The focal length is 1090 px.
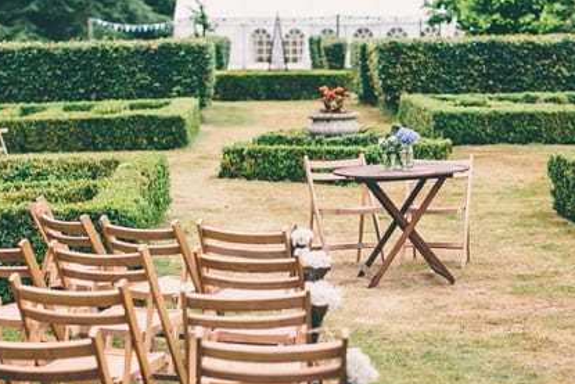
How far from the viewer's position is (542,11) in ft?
95.8

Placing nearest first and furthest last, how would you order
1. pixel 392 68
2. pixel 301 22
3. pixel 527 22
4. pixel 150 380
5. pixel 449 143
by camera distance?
pixel 150 380 < pixel 449 143 < pixel 392 68 < pixel 527 22 < pixel 301 22

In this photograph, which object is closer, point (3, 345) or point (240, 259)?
point (3, 345)

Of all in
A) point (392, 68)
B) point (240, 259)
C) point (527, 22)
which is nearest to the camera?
point (240, 259)

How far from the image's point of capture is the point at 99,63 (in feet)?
77.1

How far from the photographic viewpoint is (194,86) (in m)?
24.1

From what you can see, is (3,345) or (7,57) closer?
(3,345)

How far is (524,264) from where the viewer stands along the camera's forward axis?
9559mm

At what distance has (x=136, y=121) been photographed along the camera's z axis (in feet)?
62.6

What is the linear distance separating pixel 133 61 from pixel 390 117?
5.63m

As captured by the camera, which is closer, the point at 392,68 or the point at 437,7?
the point at 392,68

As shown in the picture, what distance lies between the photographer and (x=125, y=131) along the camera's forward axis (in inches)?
754

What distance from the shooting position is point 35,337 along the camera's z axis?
5.27m

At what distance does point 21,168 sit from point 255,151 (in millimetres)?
3629

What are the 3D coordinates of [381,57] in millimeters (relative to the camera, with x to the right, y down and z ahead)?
(1990, -2833, 22956)

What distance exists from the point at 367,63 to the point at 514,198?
13969 millimetres

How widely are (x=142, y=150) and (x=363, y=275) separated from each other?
10383 mm

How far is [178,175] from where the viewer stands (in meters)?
16.0

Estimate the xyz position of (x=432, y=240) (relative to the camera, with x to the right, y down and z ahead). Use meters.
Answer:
(1.46, 0.49, 10.87)

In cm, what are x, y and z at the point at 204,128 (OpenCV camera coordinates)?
(-176, -135, 2332)

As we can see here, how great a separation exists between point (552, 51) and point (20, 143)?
35.0ft

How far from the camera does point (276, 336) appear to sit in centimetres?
559

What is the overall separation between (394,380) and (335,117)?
429 inches
